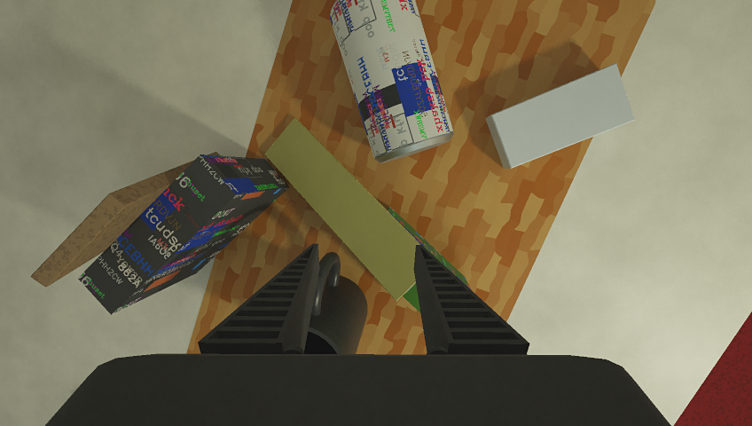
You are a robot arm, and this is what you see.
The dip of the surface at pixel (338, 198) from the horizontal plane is 17°.
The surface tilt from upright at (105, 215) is 75°.
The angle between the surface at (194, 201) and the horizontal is 0°.
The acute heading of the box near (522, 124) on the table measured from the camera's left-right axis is 22°.
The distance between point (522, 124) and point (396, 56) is 117mm.
